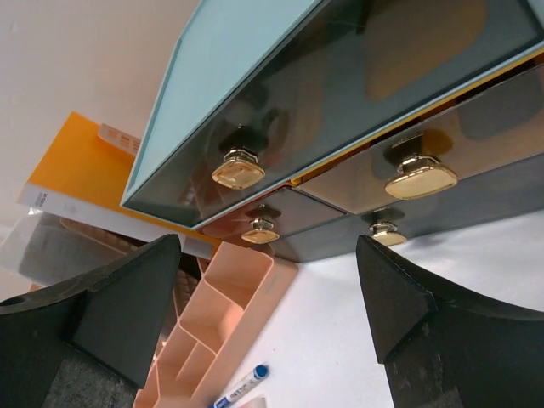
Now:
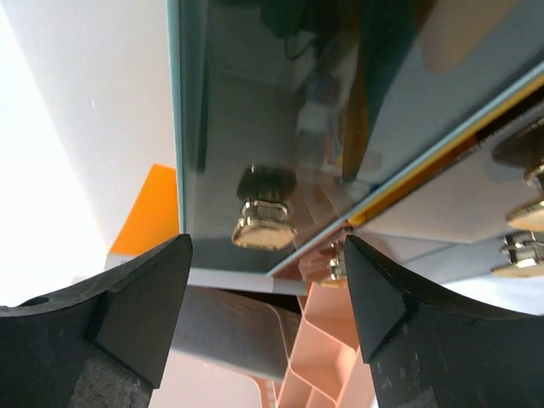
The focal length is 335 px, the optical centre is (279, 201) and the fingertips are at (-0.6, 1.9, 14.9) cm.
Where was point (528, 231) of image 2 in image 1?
[387, 212]
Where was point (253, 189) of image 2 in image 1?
[239, 142]
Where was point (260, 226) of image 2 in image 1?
[241, 165]
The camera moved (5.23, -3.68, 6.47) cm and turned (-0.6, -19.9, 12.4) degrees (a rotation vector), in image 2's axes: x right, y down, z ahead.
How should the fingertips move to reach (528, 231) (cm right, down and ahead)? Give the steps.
Match in image 1: (387, 212)
Lens distortion: small
Without the rotation = (387, 212) rotated by (0.6, 19.9, -12.4) degrees = (537, 168)
Disparity in y = 168 - 231 = -63 px
Pixels from centre = 168 - 201 = -33 px
Depth = (focal length × move down - pixels from centre × move ahead) / disparity = (335 × (-3.68) - (-33) × 6.47) / (-63) = (-1232.8 - (-213.51)) / (-63) = -1019.29 / (-63) = 16.2 cm
Right of the camera ≈ 12.2 cm
Down from the camera ≈ 1.5 cm
Offset = (right, down, depth) - fingertips = (12.2, 1.5, 16.2) - (-0.6, 1.9, 14.9) = (12.8, -0.4, 1.3) cm
Would the fingertips close on that exact spot? no
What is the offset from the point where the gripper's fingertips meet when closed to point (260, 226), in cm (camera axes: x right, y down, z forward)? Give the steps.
Match in image 1: (241, 165)
Lens distortion: small
Without the rotation = (241, 165) rotated by (0.6, 19.9, -12.4) degrees = (351, 157)
Disparity in x = 351 - 260 = 91 px
Pixels from centre = 351 - 279 = 72 px
Depth = (focal length × move right - pixels from centre × move ahead) / disparity = (335 × 5.23 - 72 × 6.47) / 91 = (1752.05 - 465.84) / 91 = 1286.21 / 91 = 14.1 cm
Right of the camera = (x - centre x) × depth / focal length = (260 - 279) × 14.1 / 335 = -0.8 cm
Down from the camera = (y - centre y) × depth / focal length = (226 - 201) × 14.1 / 335 = 1.1 cm
Offset = (right, down, depth) - fingertips = (-0.8, 1.1, 14.1) - (-0.6, 1.9, 14.9) = (-0.2, -0.8, -0.8) cm
Would the fingertips close on that exact spot? maybe
